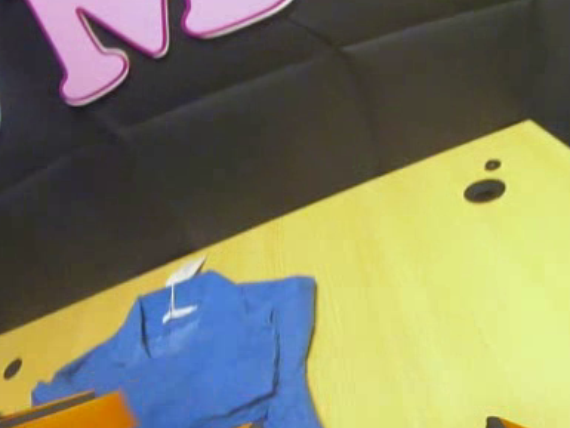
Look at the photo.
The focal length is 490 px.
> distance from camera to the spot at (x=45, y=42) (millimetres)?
564 millimetres
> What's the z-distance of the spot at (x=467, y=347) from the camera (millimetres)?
370 millimetres
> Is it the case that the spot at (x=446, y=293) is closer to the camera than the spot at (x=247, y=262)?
Yep
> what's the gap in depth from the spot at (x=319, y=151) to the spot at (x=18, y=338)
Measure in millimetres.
127 millimetres
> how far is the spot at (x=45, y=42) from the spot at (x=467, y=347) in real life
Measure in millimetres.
667 millimetres
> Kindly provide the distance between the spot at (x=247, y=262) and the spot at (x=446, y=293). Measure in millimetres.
313 millimetres
